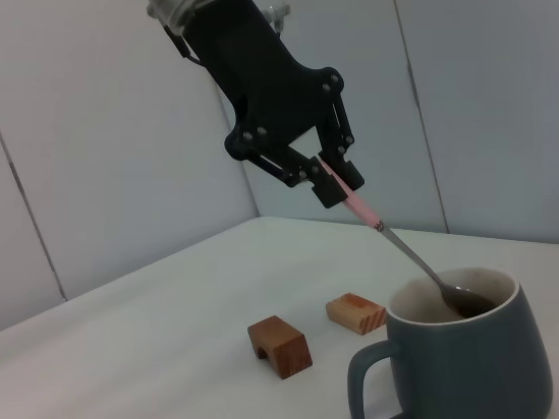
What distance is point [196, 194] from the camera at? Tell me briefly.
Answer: I'd say 1021 millimeters.
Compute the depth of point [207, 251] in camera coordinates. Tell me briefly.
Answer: It's roughly 949 millimeters from the lens.
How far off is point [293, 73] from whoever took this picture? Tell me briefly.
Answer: Somewhere near 393 millimeters.
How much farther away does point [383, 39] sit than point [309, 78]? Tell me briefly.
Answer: About 302 millimeters further away.
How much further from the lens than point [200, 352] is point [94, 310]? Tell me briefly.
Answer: Close to 219 millimeters.
